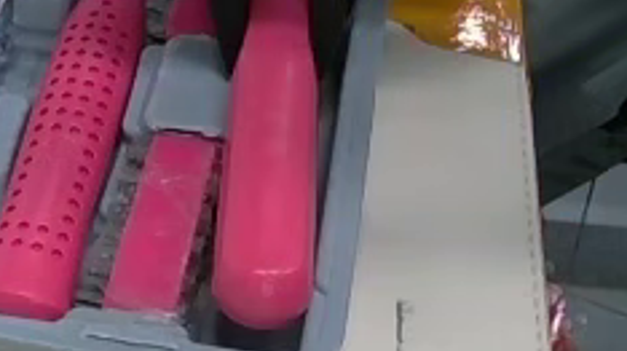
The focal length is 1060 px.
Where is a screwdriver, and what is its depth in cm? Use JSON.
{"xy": [263, 239], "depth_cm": 22.9}
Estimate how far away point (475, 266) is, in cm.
25.1
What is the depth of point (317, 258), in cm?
24.0
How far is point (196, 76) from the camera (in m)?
0.265
